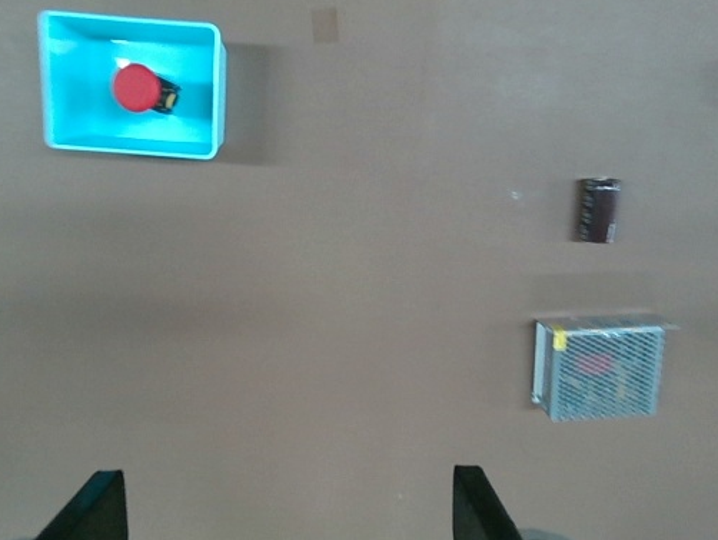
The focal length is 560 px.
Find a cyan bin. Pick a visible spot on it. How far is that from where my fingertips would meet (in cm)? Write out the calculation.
Where the fingertips would meet: at (292, 481), depth: about 16.4 cm
Cyan bin: at (130, 142), depth: about 51.0 cm
Forward = object depth - fingertip depth = 51.0 - 16.4 = 34.6 cm
Right of the fingertips: about -17.1 cm
Down from the fingertips: about -18.1 cm
Total distance = sqrt(forward^2 + right^2 + down^2) = sqrt(34.6^2 + (-17.1)^2 + (-18.1)^2) = 42.6 cm
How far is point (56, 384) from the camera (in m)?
0.605
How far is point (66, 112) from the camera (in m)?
0.488
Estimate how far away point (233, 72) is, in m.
0.523
